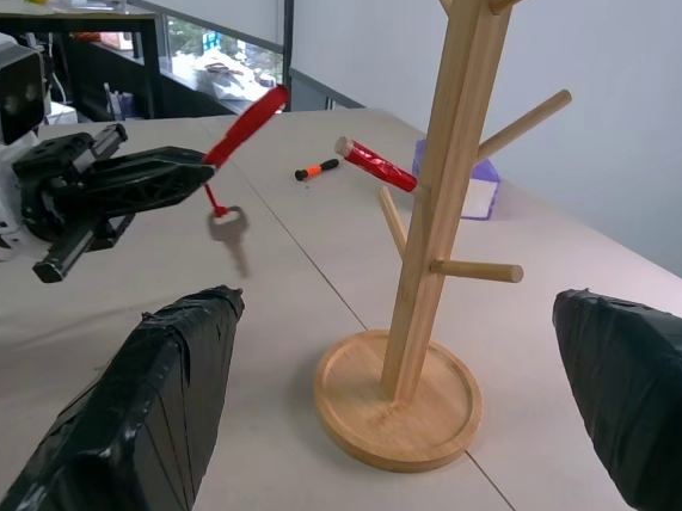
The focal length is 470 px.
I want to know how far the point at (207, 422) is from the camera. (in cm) Around 8.4 cm.
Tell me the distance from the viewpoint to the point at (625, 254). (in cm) Around 60.2 cm.
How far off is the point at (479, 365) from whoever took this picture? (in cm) Around 39.5 cm.
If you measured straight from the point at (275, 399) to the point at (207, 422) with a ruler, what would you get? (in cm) Around 27.6 cm.
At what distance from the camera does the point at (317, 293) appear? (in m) Around 0.458 m.
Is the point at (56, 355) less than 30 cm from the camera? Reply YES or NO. NO.
